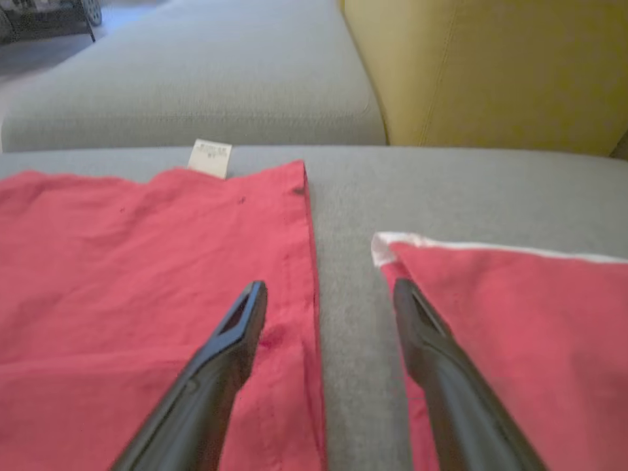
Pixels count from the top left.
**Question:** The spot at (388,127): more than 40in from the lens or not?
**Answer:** Nope.

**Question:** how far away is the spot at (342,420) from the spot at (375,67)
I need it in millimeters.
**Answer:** Roughly 615mm.

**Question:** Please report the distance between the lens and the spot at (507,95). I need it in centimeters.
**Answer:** Roughly 38.5cm.

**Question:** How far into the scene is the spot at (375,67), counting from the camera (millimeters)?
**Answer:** Roughly 596mm.

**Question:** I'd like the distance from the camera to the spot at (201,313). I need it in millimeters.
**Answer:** Roughly 141mm.

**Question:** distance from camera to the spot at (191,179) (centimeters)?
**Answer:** Roughly 22.0cm.

